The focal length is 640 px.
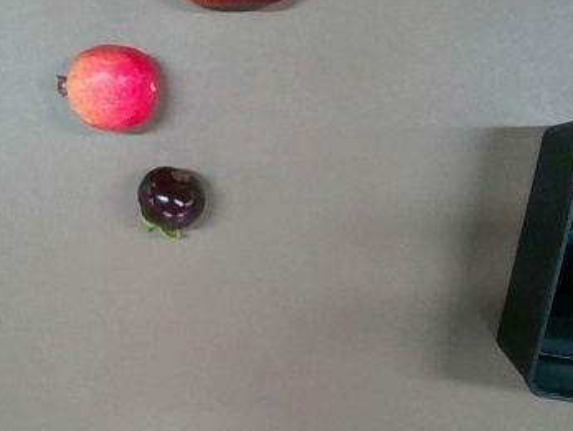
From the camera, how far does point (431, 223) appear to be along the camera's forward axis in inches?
24.88

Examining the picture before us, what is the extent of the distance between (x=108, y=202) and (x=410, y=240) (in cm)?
29.6

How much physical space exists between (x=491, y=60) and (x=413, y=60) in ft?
0.24

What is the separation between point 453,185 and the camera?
0.63m

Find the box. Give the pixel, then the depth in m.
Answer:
[547,246], 0.560 m

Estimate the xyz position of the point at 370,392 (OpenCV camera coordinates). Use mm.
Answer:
(85, 180, 650)

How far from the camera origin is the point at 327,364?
0.64 meters

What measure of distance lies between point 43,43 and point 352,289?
37.8 cm

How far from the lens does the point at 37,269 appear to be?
61.9 centimetres

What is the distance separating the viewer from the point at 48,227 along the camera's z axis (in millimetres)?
614

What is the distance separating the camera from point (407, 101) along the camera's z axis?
616mm

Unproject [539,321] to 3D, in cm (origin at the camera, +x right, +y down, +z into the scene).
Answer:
(21.1, 8.9, 54.6)

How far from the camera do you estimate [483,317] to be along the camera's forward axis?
647 millimetres

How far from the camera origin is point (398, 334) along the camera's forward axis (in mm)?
644

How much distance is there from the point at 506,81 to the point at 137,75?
1.119 ft
